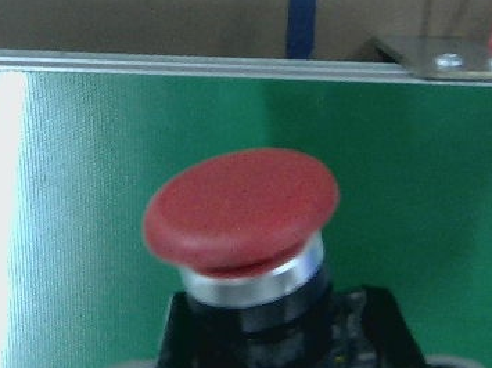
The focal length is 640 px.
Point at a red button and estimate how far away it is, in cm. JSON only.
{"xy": [236, 215], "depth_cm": 13.3}
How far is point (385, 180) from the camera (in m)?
0.180
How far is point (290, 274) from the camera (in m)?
0.131
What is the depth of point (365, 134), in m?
0.176
